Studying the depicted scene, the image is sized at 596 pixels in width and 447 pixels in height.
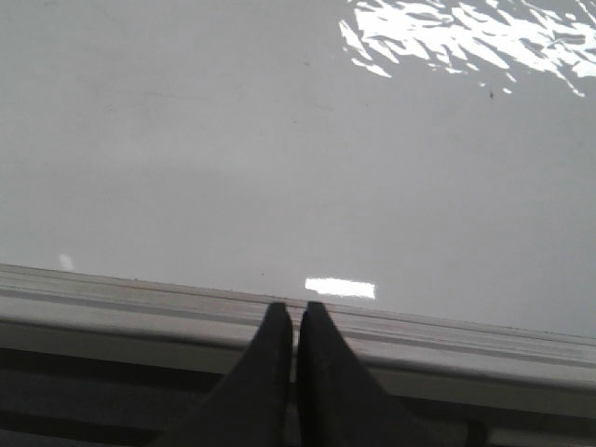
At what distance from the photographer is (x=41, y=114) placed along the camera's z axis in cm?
18.3

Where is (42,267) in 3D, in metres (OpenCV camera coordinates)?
(-0.098, 0.024, 0.178)

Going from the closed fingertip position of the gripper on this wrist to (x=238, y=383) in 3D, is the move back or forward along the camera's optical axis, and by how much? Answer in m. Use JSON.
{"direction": "back", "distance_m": 0.039}

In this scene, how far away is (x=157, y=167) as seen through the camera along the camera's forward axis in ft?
0.611

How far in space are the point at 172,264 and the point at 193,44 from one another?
0.294ft

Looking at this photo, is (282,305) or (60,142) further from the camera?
(60,142)

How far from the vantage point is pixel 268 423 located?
6.6 cm

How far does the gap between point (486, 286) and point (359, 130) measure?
81 mm

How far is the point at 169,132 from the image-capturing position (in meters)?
0.187

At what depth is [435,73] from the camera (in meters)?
0.194

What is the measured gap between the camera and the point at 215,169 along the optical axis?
187 mm

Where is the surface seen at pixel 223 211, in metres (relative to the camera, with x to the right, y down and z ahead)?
(-0.031, 0.003, 0.186)

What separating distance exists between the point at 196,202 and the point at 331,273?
62mm

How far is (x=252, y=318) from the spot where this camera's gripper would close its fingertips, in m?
0.061

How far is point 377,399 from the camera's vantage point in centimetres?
7.4

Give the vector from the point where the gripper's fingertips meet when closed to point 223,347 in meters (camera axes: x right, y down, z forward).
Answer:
(-0.027, 0.019, 0.053)

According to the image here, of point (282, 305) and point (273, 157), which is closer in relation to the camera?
point (282, 305)

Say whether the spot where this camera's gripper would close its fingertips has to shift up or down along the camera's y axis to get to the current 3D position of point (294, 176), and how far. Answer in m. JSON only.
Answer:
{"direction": "up", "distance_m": 0.045}

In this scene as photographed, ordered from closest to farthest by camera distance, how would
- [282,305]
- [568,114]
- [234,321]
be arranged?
[282,305] < [234,321] < [568,114]

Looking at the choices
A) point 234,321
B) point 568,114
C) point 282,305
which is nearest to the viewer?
point 282,305

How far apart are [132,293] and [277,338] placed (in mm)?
101

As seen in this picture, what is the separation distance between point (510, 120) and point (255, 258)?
0.120 m

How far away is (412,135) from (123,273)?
0.420ft

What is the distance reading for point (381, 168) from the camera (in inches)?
7.46

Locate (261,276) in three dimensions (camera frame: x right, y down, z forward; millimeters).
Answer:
(-15, 29, 183)

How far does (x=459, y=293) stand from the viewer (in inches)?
7.30
